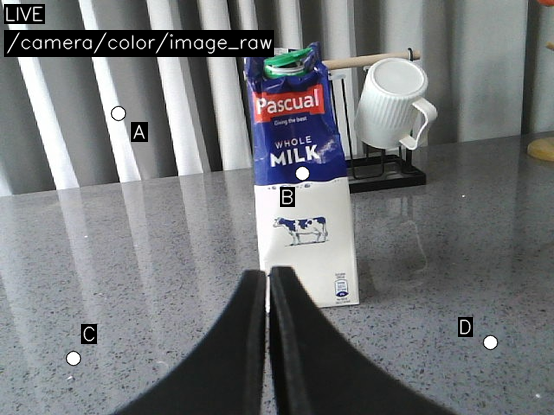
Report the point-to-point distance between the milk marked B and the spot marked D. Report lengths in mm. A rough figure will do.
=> ~167 millimeters.
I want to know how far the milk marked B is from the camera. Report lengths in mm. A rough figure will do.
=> ~294 millimeters.
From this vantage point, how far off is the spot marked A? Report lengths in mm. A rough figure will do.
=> ~722 millimeters.
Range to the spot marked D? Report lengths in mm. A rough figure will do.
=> ~281 millimeters.
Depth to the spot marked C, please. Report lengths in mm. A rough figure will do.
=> ~315 millimeters.
